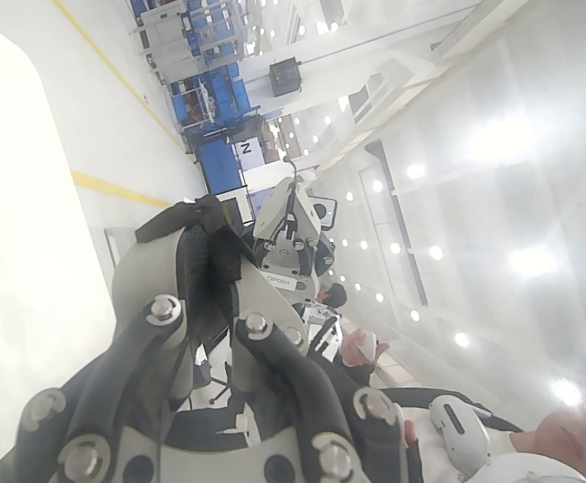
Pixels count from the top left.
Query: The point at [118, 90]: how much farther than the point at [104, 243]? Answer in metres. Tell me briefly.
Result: About 0.99m.
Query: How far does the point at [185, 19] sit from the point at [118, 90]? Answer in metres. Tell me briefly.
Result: Estimated: 2.36m.
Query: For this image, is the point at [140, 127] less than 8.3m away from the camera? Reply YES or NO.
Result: YES
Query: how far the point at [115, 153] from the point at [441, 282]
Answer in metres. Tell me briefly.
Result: Around 5.65m.
